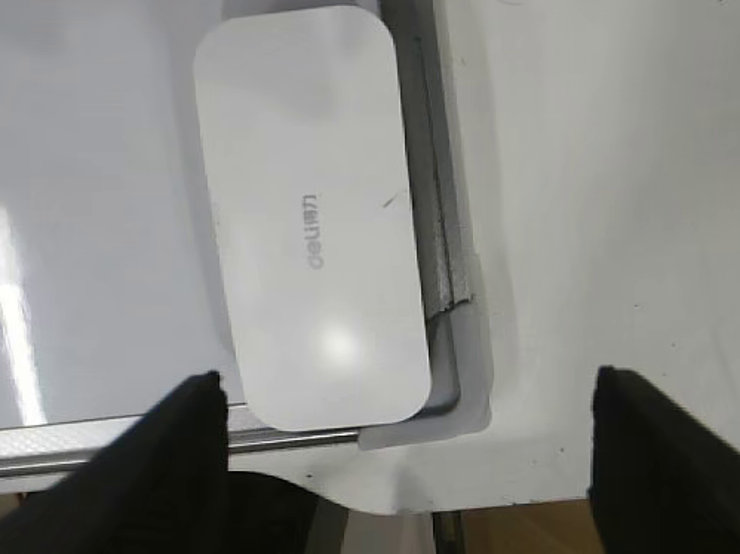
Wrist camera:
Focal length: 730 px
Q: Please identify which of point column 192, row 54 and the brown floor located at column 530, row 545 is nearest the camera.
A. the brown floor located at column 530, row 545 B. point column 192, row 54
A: B.
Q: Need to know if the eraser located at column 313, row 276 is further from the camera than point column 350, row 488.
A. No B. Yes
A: A.
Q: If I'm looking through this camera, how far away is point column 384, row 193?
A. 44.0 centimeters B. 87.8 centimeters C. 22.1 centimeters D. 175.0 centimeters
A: C.
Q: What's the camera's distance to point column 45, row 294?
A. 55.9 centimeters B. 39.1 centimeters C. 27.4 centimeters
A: C.
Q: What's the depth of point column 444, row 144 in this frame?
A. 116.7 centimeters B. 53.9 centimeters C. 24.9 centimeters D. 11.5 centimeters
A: C.
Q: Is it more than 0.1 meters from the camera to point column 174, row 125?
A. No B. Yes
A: B.
